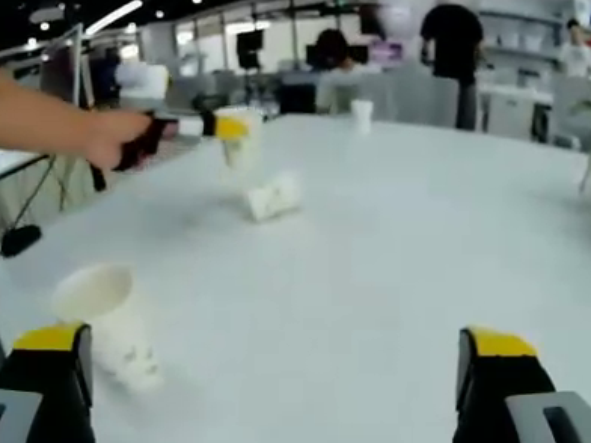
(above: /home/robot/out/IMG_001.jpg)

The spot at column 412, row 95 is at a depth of 1193 mm.
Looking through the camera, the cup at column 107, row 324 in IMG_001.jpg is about 183 mm away.
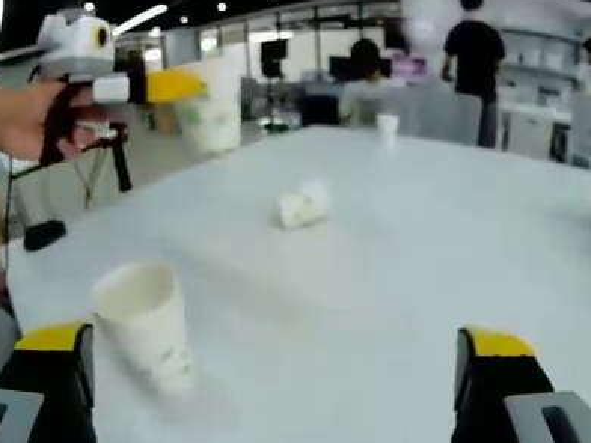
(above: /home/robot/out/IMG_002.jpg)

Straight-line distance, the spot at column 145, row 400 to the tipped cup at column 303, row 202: 358 mm.
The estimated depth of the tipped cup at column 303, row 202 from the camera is 497 mm.
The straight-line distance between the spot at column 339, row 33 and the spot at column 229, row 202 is 5546 mm.
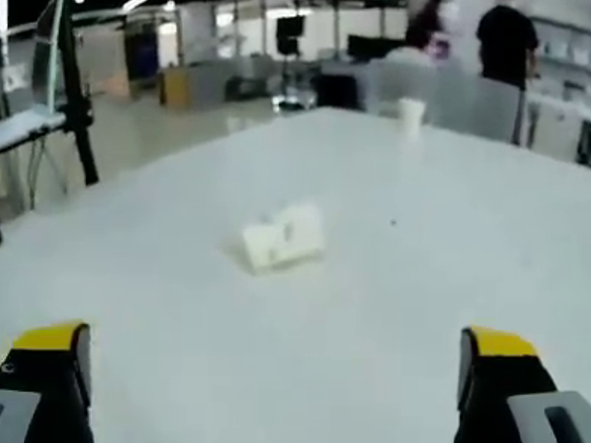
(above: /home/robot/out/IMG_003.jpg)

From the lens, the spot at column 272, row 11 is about 4846 mm away.
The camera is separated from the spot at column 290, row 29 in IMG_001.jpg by 5034 mm.
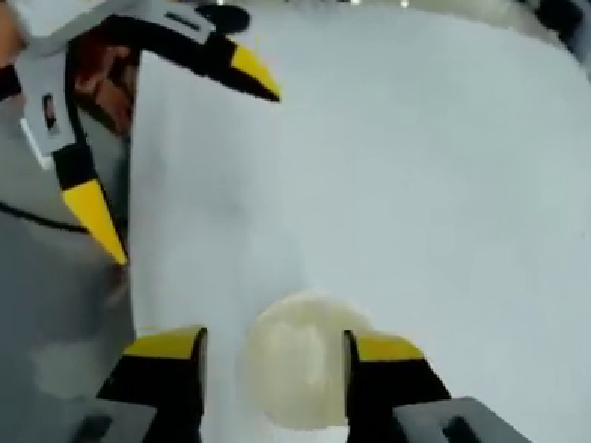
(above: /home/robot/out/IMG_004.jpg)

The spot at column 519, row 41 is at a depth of 558 mm.
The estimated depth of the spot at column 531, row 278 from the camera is 311 mm.
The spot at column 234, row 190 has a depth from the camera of 300 mm.
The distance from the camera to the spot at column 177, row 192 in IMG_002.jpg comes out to 678 mm.
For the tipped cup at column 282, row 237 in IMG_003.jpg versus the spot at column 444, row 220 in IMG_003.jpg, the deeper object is the spot at column 444, row 220 in IMG_003.jpg.
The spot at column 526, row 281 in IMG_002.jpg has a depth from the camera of 349 mm.
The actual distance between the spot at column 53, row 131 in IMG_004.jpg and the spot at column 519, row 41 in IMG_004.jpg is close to 910 mm.
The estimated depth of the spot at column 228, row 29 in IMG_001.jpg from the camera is 5039 mm.
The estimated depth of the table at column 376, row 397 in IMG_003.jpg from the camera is 209 mm.
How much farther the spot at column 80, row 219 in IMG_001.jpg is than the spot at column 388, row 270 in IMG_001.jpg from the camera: 155 mm.
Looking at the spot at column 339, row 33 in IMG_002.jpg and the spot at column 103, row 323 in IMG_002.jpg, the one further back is the spot at column 339, row 33 in IMG_002.jpg.
